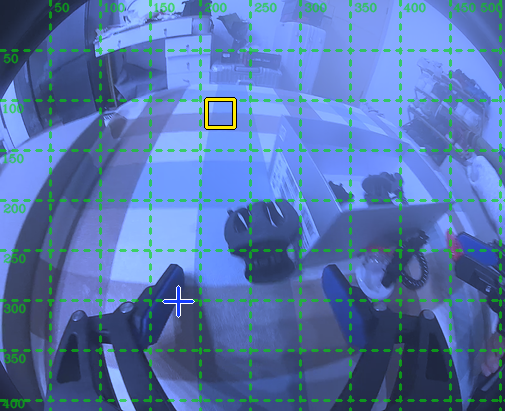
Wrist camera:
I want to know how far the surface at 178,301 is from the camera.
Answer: 4.2 in.
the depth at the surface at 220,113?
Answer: 10.4 in.
